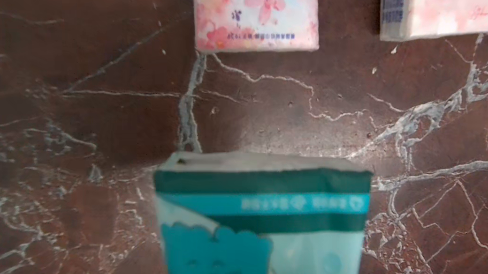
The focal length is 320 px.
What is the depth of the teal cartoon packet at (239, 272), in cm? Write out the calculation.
Physical span: about 4.3 cm
Opposite edges: (168, 272), (357, 272)
Span in the image = 357 - 168 = 189 px
Depth = focal length * physical span / span in the image = 320 * 4.3 / 189 = 7.3 cm
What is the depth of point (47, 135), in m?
0.148
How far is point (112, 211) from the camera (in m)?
0.161
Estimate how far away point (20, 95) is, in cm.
14.2
